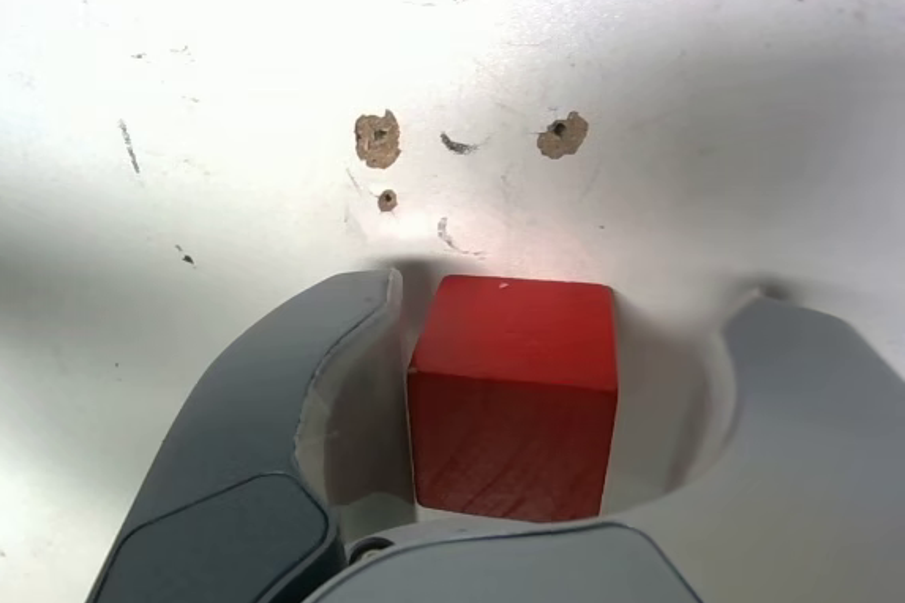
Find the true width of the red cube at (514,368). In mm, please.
About 39mm
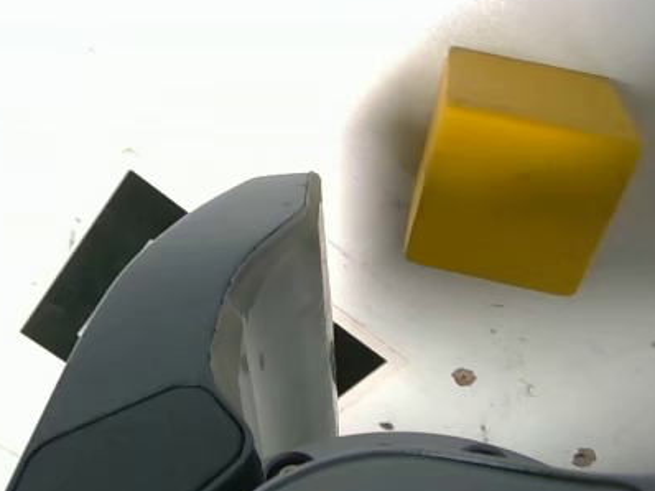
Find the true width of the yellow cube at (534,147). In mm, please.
About 41mm
